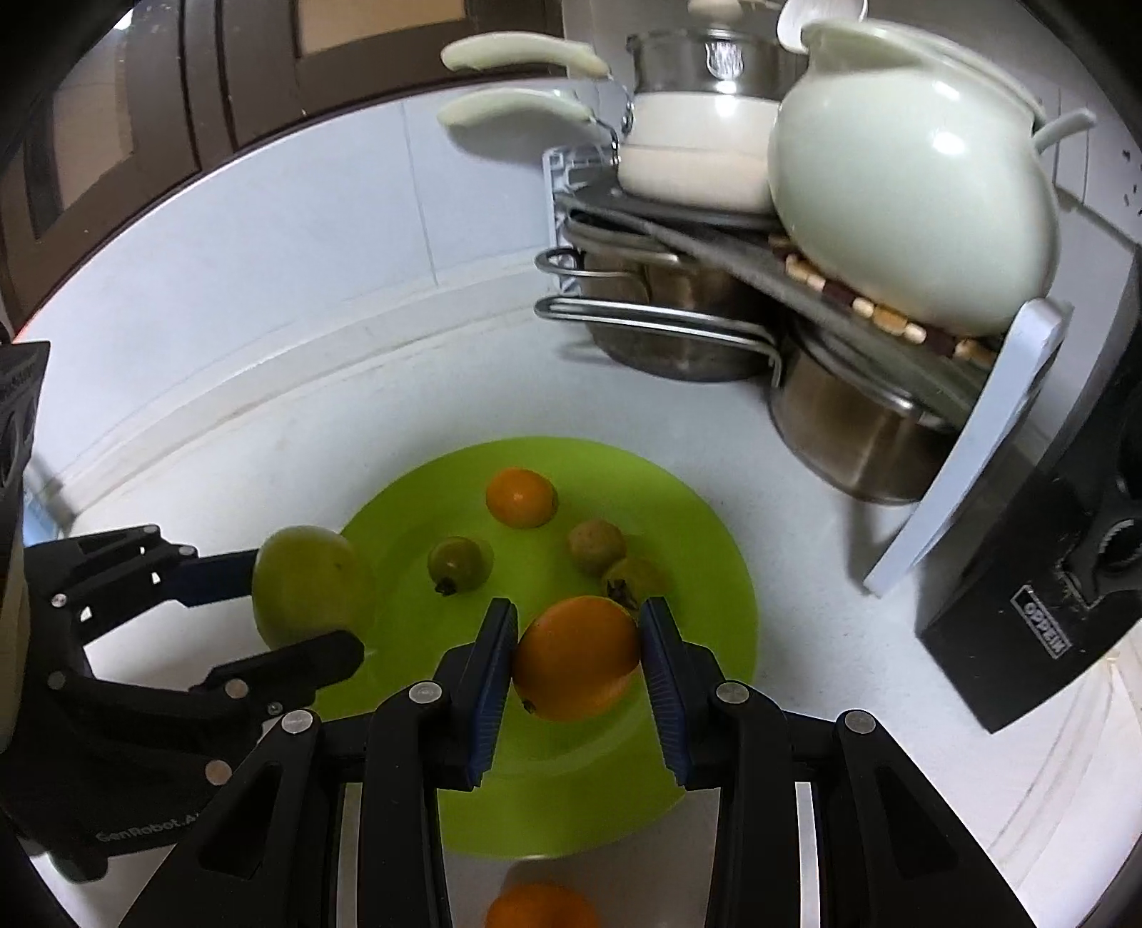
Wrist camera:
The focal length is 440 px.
Before I pick it up, is the small fruit at pixel column 521, row 497 wider than 0.7 inches? yep
Compare the small fruit at pixel column 521, row 497 with the orange at pixel column 577, row 659: which one is closer to the camera? the orange
What distance is the pale round fruit at pixel column 311, row 587 from the camera at? 4.7 inches
